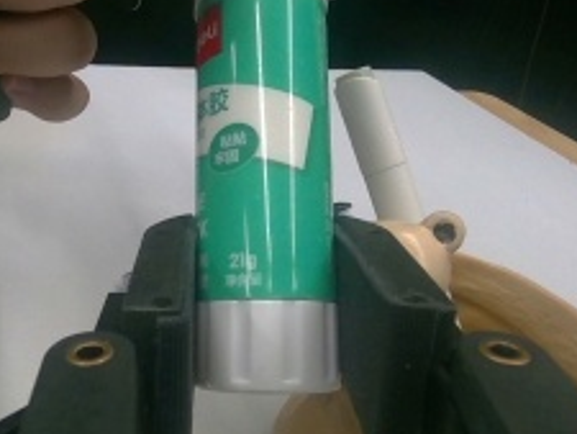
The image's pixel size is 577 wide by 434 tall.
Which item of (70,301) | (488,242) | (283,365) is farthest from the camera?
(488,242)

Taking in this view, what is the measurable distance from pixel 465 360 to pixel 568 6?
1543 millimetres

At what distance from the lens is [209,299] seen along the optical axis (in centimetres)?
8.5

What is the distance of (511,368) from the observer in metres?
0.069

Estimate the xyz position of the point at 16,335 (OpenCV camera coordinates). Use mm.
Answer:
(-107, 47, 206)

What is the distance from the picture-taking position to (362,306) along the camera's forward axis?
8.1 centimetres

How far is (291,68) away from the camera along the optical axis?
0.097 meters

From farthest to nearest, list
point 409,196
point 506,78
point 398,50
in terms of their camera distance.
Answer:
point 506,78 → point 398,50 → point 409,196

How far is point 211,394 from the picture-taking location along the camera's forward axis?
0.208m

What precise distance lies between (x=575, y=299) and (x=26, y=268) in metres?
0.284

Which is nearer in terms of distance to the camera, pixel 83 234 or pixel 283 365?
pixel 283 365

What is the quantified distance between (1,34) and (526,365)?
0.165m

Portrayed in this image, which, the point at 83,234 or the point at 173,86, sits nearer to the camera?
the point at 83,234

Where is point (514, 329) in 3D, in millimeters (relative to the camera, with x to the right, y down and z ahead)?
(68, 35, 182)

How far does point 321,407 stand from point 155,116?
0.292m

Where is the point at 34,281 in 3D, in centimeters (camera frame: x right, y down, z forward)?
(-11.3, 2.9, 23.3)

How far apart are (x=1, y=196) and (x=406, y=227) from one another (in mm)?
229

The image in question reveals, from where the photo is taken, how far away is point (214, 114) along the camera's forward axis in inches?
3.78

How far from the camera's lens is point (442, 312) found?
0.239 ft

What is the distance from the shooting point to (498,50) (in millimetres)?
1476

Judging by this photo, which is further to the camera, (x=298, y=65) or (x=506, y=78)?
(x=506, y=78)

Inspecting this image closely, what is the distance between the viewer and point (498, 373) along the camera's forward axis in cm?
6.8

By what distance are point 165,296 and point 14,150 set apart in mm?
293
